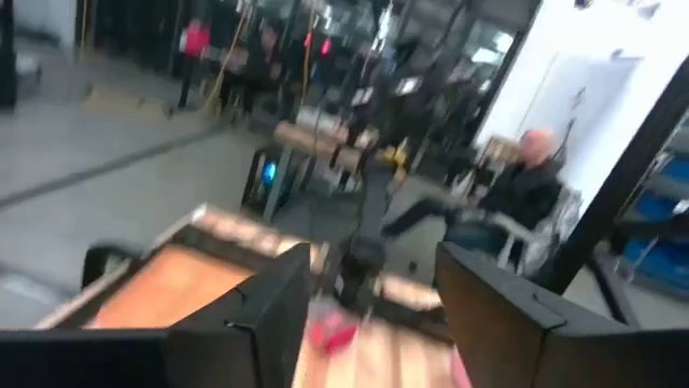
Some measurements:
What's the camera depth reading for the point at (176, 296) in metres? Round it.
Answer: 0.6 metres
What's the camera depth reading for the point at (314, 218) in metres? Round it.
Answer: 2.7 metres
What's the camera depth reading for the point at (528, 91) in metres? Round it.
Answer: 3.9 metres
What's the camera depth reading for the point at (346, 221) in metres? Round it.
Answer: 2.8 metres
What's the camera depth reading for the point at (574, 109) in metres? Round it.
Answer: 3.9 metres
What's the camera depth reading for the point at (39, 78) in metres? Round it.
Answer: 3.8 metres
